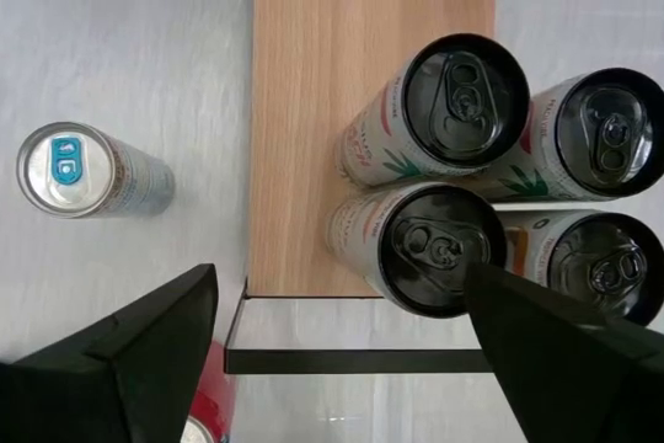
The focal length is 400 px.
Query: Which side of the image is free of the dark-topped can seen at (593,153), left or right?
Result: Left
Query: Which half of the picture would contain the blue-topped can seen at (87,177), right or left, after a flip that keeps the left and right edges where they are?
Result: Left
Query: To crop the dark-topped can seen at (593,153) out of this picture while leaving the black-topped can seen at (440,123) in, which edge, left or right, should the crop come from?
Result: Right
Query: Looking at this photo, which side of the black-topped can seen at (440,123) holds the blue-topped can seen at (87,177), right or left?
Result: Left
